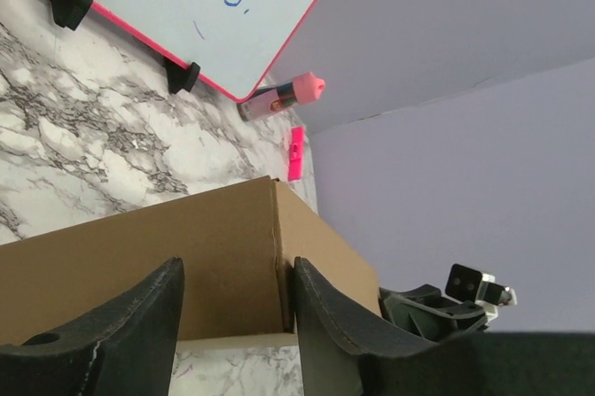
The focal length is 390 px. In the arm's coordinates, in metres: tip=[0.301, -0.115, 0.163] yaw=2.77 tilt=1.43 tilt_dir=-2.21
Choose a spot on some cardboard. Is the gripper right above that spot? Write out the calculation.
Cardboard: pixel (238, 228)
Spot straight below the gripper: (235, 265)
Gap right in the image ≈ -0.005 m
Gap up in the image ≈ 0.013 m
Image right, in the arm's axes = (cos(yaw), sin(yaw)) = (cos(2.77), sin(2.77)) = (-0.932, 0.363)
Image up, in the arm's axes = (-sin(yaw), cos(yaw)) = (-0.363, -0.932)
Move = gap right × image right + gap up × image up = -0.005 × (-0.932, 0.363) + 0.013 × (-0.363, -0.932) = (0.000, -0.014) m
Goal = tip + move = (0.301, -0.115) + (0.000, -0.014) = (0.301, -0.129) m
Distance to move = √(0.000² + (-0.014)²) = 0.014 m
Lined up (within 0.02 m)? 0.014 < 0.02, so yes
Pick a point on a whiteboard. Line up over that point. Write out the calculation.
Whiteboard: pixel (226, 34)
Spot straight below the gripper: (235, 265)
Gap right in the image ≈ 0.142 m (measured in the arm's xy plane; from this camera angle, the point appears left of the landing spot)
Gap up in the image ≈ 0.313 m
Image right, in the arm's axes = (cos(yaw), sin(yaw)) = (cos(2.77), sin(2.77)) = (-0.932, 0.363)
Image up, in the arm's axes = (-sin(yaw), cos(yaw)) = (-0.363, -0.932)
Move = gap right × image right + gap up × image up = 0.142 × (-0.932, 0.363) + 0.313 × (-0.363, -0.932) = (-0.246, -0.240) m
Goal = tip + move = (0.301, -0.115) + (-0.246, -0.240) = (0.055, -0.355) m
Distance to move = √((-0.246)² + (-0.240)²) = 0.344 m
Lined up already (within 0.02 m)? 0.344 ≥ 0.02, so no
